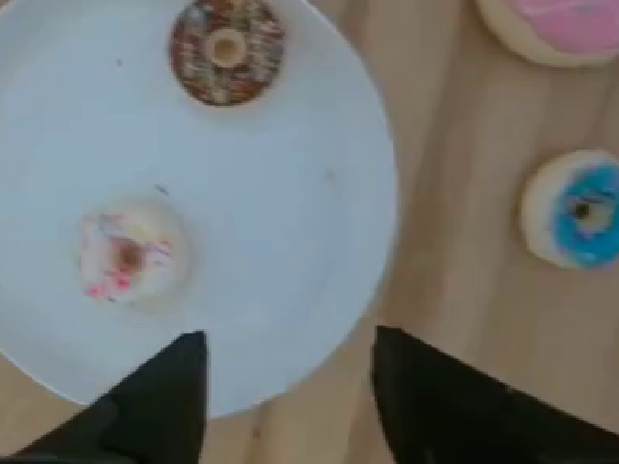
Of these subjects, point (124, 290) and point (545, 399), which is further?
point (545, 399)

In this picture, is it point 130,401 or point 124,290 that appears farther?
point 124,290

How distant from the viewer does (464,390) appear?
0.08 m

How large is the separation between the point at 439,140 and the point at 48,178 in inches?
7.14

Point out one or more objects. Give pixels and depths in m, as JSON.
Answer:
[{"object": "tiny white donut", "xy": [132, 254], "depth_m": 0.221}, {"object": "white plate", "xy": [27, 105], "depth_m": 0.213}, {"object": "tiny brown donut", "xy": [227, 46], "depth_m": 0.217}]

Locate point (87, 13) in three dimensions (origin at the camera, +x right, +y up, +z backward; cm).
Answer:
(-9.5, 9.4, -21.1)

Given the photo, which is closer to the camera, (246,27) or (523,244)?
(246,27)

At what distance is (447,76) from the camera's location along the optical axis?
9.78 inches

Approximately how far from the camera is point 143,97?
0.22 meters

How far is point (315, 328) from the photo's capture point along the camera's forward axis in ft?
0.77

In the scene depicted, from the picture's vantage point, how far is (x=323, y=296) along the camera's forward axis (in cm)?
23.7

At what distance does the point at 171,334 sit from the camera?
232 mm

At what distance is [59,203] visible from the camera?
0.22 meters

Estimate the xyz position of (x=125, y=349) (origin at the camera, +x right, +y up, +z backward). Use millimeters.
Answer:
(-85, -54, -226)

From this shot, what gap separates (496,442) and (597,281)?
232 mm

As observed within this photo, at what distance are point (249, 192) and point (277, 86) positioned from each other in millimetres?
48

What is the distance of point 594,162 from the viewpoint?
0.24m

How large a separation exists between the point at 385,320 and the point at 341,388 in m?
0.04
